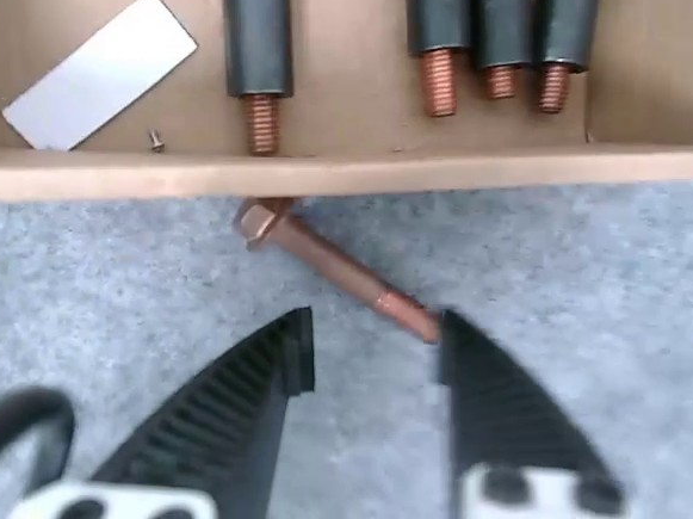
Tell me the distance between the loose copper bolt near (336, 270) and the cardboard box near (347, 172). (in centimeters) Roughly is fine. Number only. 7
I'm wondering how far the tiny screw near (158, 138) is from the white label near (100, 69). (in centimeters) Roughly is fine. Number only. 2
